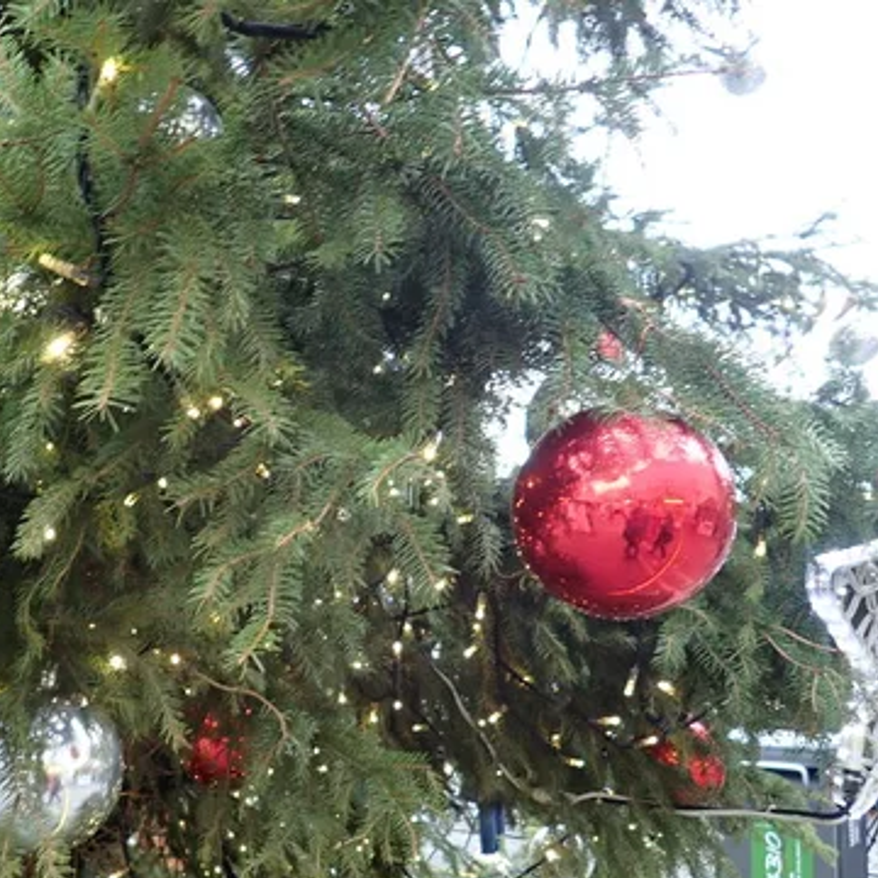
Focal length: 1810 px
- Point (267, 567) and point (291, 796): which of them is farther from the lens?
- Point (291, 796) lies farther out.
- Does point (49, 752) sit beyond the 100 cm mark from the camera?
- yes
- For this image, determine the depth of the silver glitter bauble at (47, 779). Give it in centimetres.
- Roughly 213 cm from the viewpoint.
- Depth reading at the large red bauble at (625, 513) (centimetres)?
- Roughly 198 cm from the viewpoint.
